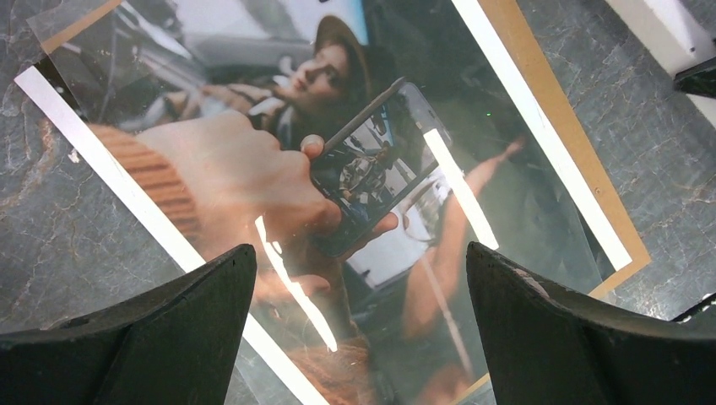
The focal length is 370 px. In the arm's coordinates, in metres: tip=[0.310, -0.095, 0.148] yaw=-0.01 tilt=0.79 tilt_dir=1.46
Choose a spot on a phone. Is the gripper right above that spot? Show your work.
Phone: pixel (339, 169)
Going straight down, the gripper lands at: (342, 210)
Error right in the image ≈ -0.002 m
Error up in the image ≈ 0.032 m
Image right, in the arm's axes = (cos(yaw), sin(yaw)) = (cos(-0.01), sin(-0.01)) = (1.000, -0.010)
Image up, in the arm's axes = (-sin(yaw), cos(yaw)) = (0.010, 1.000)
Move = error right * image right + error up * image up = -0.002 * (1.000, -0.010) + 0.032 * (0.010, 1.000) = (-0.002, 0.032) m
New position = tip + move = (0.310, -0.095) + (-0.002, 0.032) = (0.308, -0.063) m
Distance to move = sqrt((-0.002)^2 + 0.032^2) = 0.032 m
Lined up (within 0.02 m)? 0.032 >= 0.02, so no
